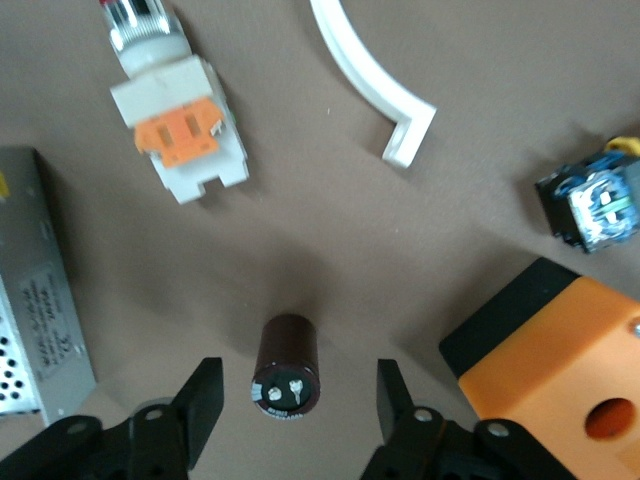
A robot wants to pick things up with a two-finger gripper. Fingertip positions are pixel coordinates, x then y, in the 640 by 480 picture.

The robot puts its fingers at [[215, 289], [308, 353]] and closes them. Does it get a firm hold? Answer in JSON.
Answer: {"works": false, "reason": "finger_hits_object"}

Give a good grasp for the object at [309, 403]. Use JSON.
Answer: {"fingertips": [[236, 351], [338, 356]]}

